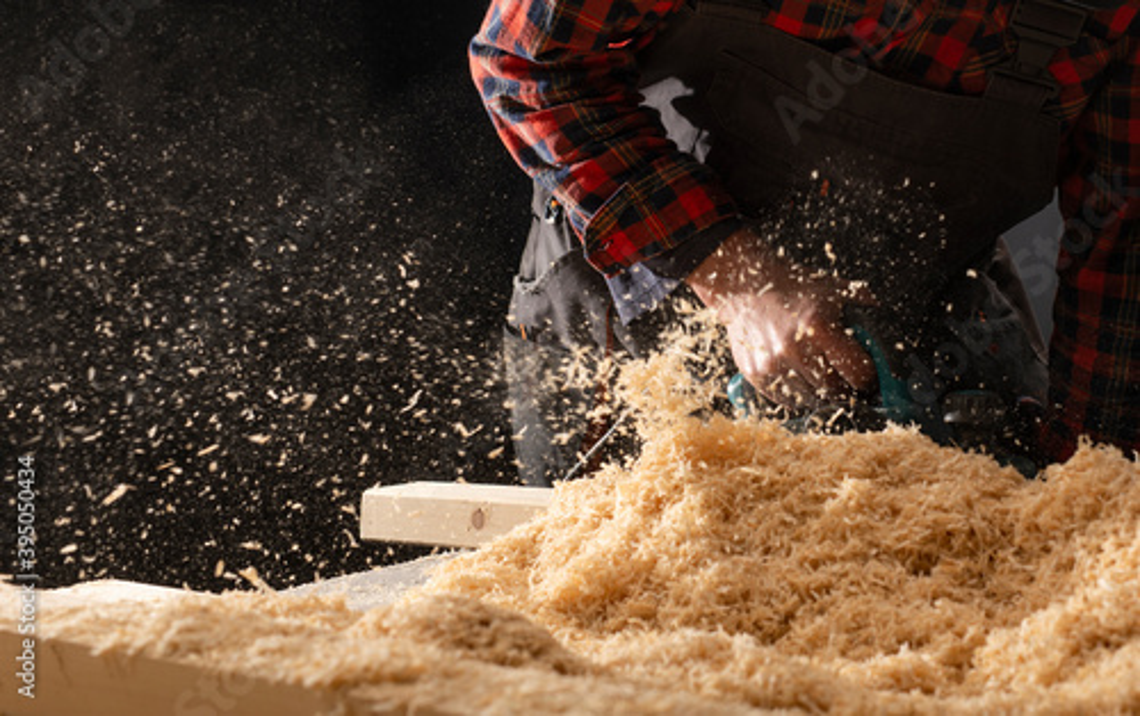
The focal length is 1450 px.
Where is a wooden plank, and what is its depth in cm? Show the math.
Pixel: (448, 511)
Edge pixels: (361, 518), (548, 505)
Span in the image = √((548 − 361)² + (518 − 505)²) = 187 px
True span ≈ 14.0 cm
Depth = focal length × true span ÷ span in the image = 1450 × 14.0 ÷ 187 = 108.6 cm
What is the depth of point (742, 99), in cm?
116.6
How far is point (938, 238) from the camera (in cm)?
120.4
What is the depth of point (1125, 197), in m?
1.197
